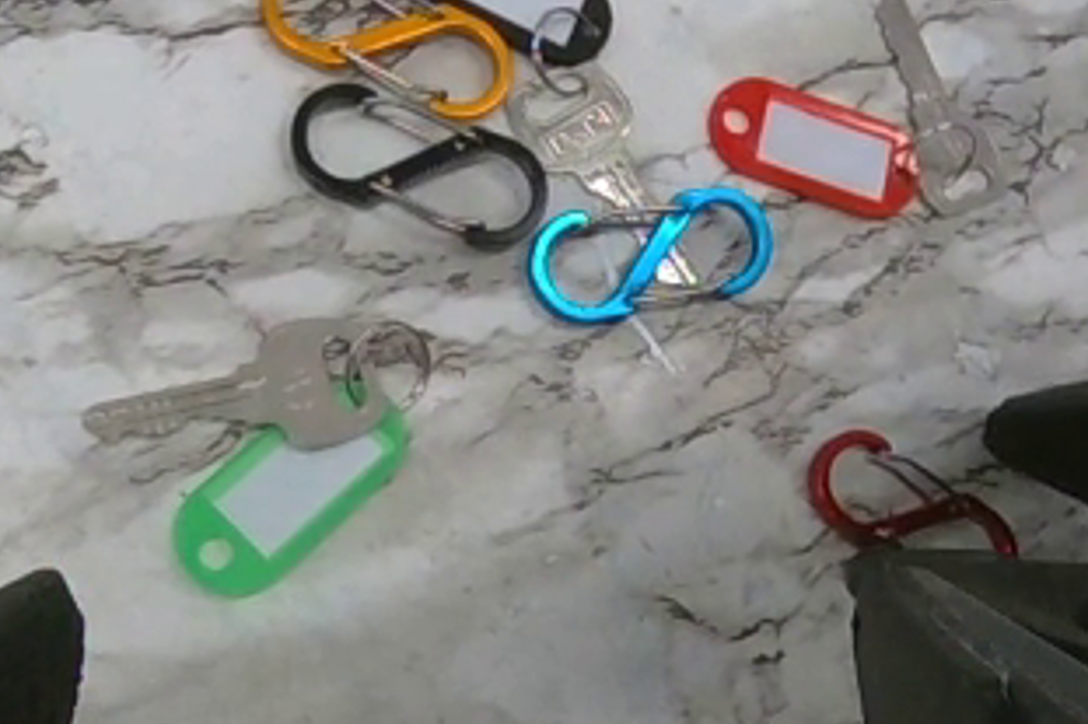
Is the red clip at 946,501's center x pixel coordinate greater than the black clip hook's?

yes

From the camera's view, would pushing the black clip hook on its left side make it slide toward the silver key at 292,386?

no

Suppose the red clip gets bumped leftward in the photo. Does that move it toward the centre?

yes

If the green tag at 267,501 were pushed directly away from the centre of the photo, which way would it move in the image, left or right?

left

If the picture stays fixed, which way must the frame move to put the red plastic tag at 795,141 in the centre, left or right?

right

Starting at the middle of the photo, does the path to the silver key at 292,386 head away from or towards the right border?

away from

